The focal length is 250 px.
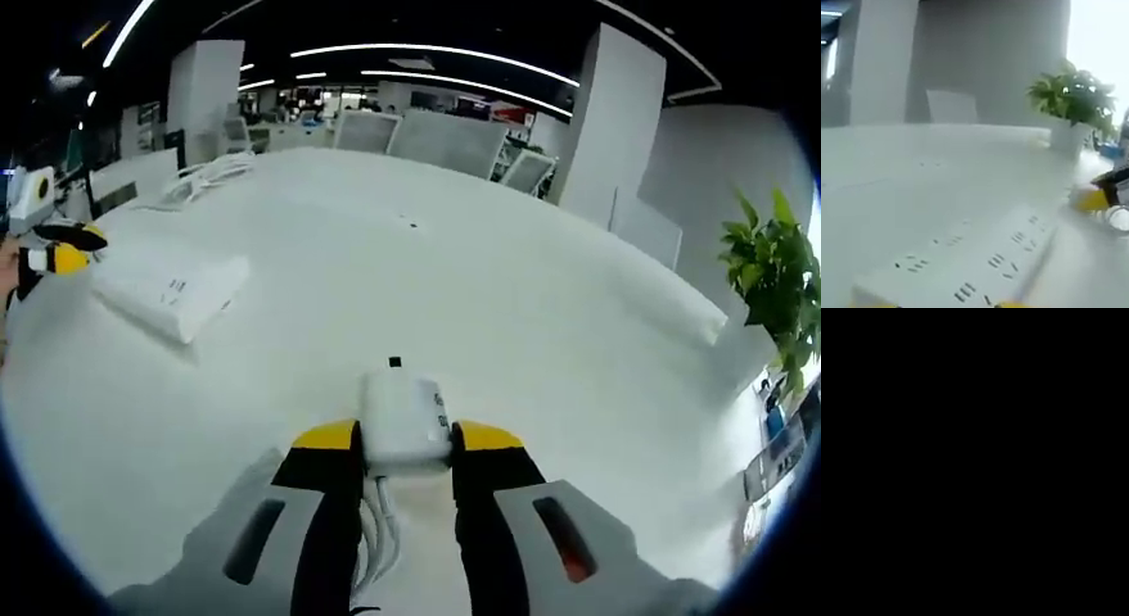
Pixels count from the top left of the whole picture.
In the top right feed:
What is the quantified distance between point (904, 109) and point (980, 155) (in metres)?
2.414

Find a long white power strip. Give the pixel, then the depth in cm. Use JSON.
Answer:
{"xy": [962, 276], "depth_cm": 14.7}

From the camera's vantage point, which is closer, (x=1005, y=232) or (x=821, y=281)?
(x=821, y=281)

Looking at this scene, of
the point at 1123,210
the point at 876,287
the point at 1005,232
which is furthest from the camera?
the point at 1123,210

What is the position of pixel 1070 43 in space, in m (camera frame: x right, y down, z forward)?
(0.972, -1.121, 2.250)

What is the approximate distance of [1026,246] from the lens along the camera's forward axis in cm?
20.6

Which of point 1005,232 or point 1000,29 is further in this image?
point 1000,29

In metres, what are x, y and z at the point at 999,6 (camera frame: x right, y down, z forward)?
(0.348, -1.794, 2.692)

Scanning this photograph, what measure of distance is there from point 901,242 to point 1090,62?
8.092 feet

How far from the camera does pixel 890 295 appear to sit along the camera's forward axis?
11.5 centimetres

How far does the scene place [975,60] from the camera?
2.975 meters

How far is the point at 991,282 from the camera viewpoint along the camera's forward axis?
150 millimetres

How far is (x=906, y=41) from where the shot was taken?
8.398ft

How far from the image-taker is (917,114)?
3417 millimetres

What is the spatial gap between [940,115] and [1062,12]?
75.65 inches

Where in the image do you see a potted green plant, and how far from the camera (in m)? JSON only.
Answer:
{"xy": [1073, 105], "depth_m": 0.892}

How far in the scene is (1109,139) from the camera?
0.936m

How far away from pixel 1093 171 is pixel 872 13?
99.10 inches

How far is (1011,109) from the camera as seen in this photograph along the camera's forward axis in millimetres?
2761
